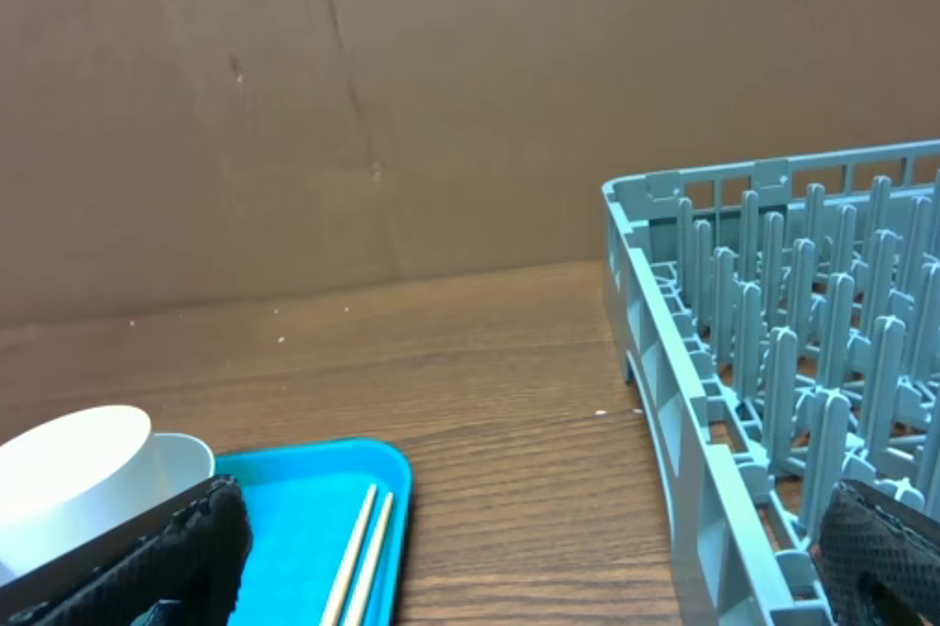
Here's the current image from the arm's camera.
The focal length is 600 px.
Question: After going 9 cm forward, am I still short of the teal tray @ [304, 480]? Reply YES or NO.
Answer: YES

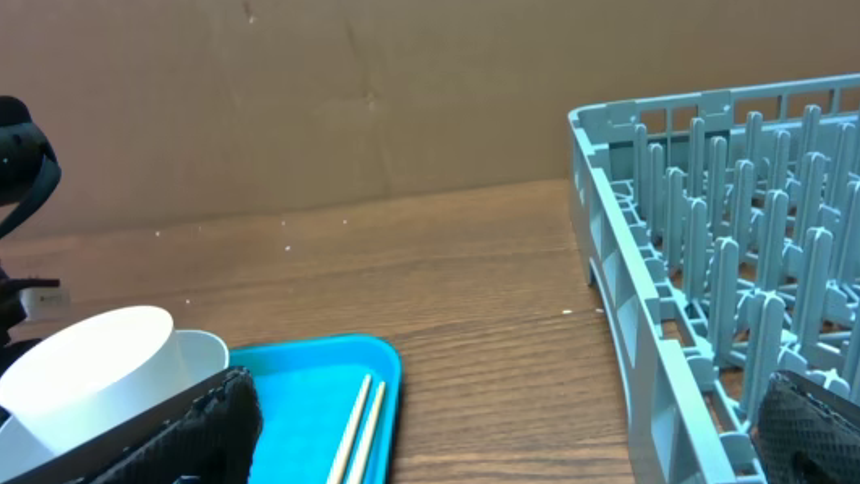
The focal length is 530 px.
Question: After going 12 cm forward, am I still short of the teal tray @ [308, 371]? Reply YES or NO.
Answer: YES

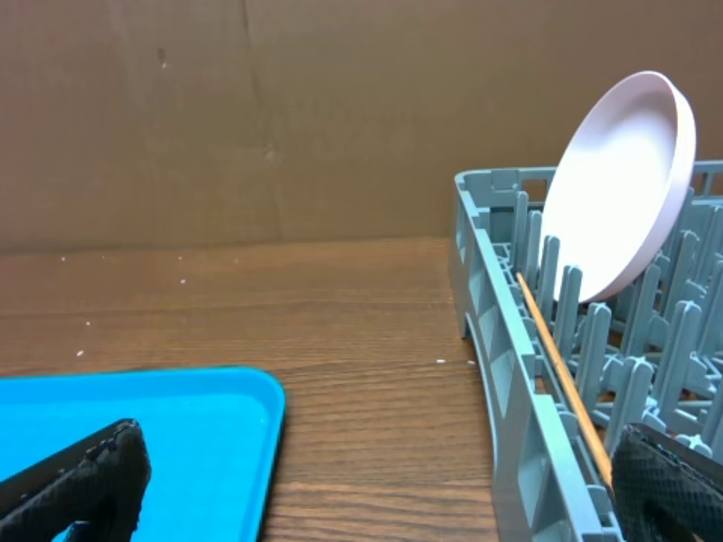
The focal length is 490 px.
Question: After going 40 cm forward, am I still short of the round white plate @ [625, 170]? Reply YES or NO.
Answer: NO

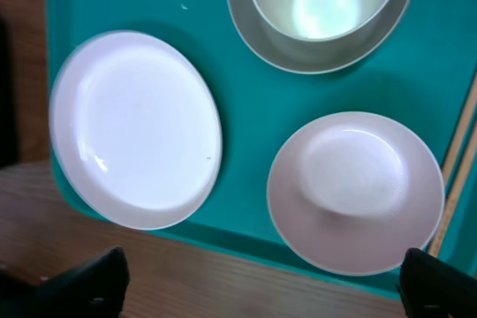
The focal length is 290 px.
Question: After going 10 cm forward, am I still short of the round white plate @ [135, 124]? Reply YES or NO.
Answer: YES

